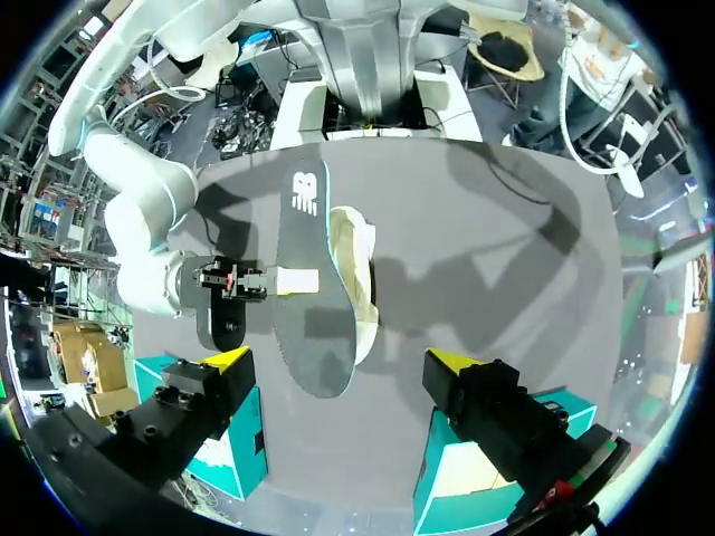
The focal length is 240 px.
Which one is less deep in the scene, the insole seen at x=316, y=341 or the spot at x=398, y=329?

The insole seen at x=316, y=341 sits closer.

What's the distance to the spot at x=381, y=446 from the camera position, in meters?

Its depth is about 0.410 meters.

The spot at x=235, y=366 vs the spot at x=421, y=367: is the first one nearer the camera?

Yes

